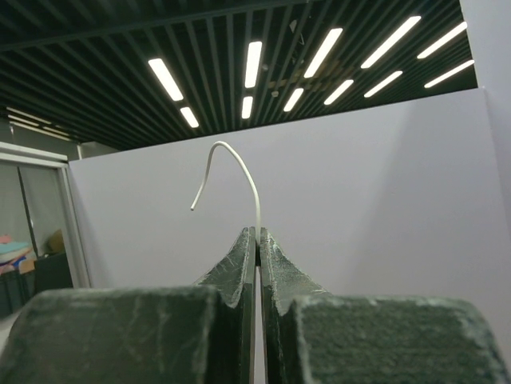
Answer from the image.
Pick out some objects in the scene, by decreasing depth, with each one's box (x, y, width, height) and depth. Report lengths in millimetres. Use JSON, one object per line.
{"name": "ceiling light", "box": [242, 96, 11, 23], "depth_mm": 4247}
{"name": "ceiling light", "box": [180, 107, 19, 21], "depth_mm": 4243}
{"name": "ceiling light", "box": [283, 88, 21, 24], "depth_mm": 4210}
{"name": "ceiling light", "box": [324, 80, 30, 25], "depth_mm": 4113}
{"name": "ceiling light", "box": [364, 70, 38, 28], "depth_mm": 4112}
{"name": "ceiling light", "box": [417, 22, 50, 37], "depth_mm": 3579}
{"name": "folded fabric", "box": [0, 234, 13, 10], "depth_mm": 3244}
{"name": "folded fabric", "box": [0, 242, 30, 13], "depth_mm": 3184}
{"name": "folded fabric", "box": [0, 246, 32, 20], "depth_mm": 3044}
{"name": "ceiling light", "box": [361, 16, 60, 53], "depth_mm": 2928}
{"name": "ceiling light", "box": [149, 58, 35, 44], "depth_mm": 2920}
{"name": "ceiling light", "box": [245, 42, 18, 46], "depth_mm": 2894}
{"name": "ceiling light", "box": [303, 28, 40, 50], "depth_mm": 2869}

